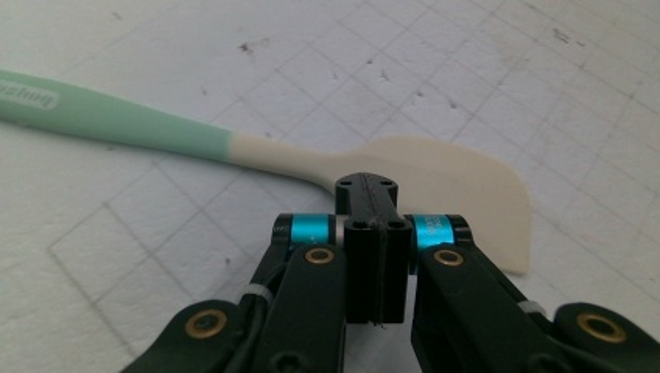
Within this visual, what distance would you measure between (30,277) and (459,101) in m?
0.159

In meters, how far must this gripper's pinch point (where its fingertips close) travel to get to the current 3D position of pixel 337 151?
0.023

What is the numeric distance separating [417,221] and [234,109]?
3.34 inches

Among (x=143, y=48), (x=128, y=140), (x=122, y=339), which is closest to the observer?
(x=122, y=339)

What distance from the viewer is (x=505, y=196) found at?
11.0 cm

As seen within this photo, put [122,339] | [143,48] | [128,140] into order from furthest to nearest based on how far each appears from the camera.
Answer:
[143,48] → [128,140] → [122,339]

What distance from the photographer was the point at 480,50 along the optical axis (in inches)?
5.91

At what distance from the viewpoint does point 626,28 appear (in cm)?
16.4

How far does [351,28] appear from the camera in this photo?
149 millimetres

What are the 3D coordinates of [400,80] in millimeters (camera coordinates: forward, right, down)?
(140, 29, -44)

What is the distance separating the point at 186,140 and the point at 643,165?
17.4 centimetres

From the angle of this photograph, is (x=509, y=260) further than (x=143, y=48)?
No

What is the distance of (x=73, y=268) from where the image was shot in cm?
10.1

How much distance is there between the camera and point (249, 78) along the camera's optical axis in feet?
0.440

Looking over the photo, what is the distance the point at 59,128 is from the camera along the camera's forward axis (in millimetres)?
115

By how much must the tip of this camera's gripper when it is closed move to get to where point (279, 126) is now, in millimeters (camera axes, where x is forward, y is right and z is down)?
(13, -28, -29)

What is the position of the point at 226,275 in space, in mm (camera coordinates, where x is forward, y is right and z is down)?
(103, -32, 28)

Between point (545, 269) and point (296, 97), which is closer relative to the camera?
point (545, 269)

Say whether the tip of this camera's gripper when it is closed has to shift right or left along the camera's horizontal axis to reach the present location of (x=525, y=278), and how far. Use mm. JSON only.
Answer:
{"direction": "right", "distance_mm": 53}

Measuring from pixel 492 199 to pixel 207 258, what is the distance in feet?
0.302

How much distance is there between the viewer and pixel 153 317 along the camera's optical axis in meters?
0.097

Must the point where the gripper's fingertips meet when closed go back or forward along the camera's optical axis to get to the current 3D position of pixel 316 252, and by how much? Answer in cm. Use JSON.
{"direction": "back", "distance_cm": 4.7}

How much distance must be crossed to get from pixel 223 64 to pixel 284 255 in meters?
0.096

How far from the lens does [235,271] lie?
0.104 meters

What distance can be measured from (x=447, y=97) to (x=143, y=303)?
131 millimetres

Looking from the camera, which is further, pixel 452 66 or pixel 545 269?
pixel 452 66

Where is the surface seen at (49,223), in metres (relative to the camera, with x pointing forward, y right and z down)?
(0.106, -0.088, 0.012)
